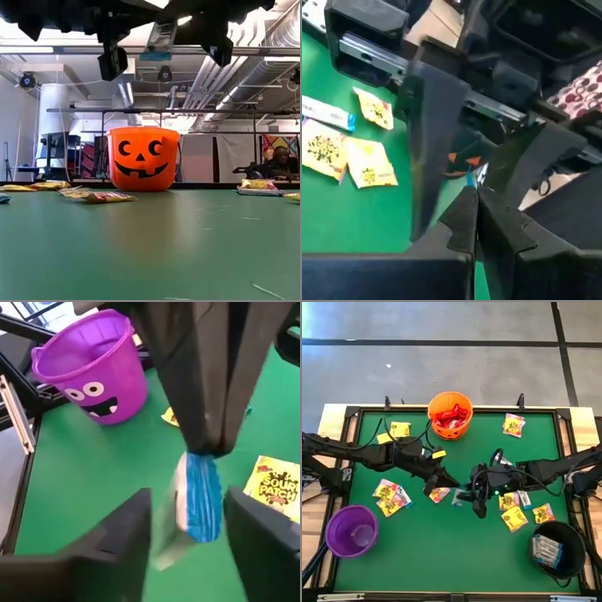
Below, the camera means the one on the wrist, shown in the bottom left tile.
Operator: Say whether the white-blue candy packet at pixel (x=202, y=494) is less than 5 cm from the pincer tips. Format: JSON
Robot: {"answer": true}
